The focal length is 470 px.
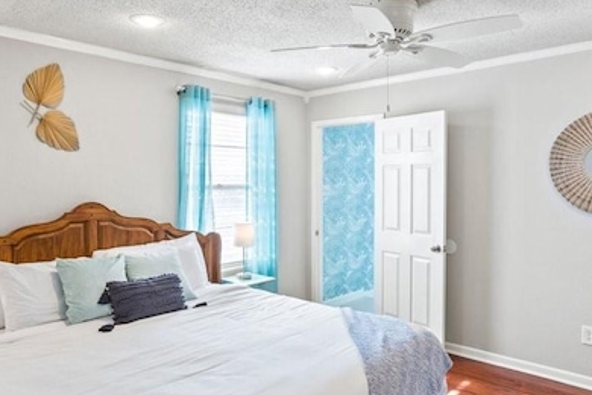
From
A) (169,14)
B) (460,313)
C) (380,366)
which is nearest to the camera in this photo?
(380,366)

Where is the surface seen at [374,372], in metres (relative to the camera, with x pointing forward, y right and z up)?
(2.23, 0.36, -0.81)

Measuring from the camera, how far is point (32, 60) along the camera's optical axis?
10.5ft

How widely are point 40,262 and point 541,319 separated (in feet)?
12.4

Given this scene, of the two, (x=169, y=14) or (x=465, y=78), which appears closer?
(x=169, y=14)

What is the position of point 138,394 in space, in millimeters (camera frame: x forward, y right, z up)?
(1850, -612, -759)

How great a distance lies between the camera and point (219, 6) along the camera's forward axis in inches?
107

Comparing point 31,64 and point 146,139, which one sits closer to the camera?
point 31,64

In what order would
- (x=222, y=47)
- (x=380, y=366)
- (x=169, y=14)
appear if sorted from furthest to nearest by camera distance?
1. (x=222, y=47)
2. (x=169, y=14)
3. (x=380, y=366)

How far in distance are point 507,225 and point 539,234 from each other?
9.7 inches

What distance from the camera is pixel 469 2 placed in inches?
106

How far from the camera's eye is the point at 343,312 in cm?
301

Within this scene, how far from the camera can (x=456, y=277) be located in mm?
4298

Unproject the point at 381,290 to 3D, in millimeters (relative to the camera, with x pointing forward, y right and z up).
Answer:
(4585, 813, -884)

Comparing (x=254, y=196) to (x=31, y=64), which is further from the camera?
(x=254, y=196)

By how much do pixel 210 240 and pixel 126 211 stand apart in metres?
0.75

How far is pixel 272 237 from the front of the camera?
4793 millimetres

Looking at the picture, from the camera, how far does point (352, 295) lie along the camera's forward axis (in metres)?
6.07

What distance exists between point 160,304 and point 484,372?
2657 millimetres

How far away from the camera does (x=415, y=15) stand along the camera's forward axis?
2879mm

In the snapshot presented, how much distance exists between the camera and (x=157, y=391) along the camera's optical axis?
6.17 ft

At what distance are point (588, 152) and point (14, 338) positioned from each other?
12.9 feet

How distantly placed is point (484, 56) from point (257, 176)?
232 centimetres
